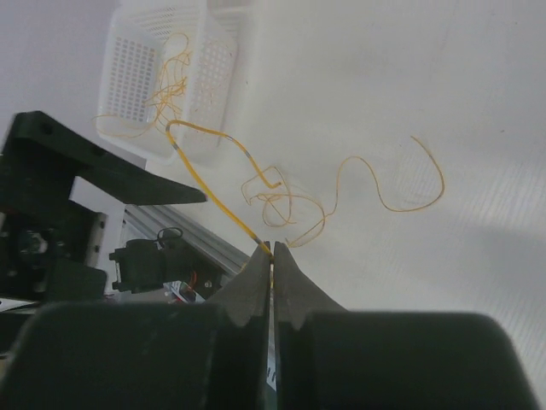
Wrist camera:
Is the point at (65, 340) at a shallower depth than the point at (479, 175)? Answer yes or no.
Answer: yes
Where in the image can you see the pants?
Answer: no pants visible
Point to the baskets, then give the depth in cm.
Answer: (171, 68), 71 cm
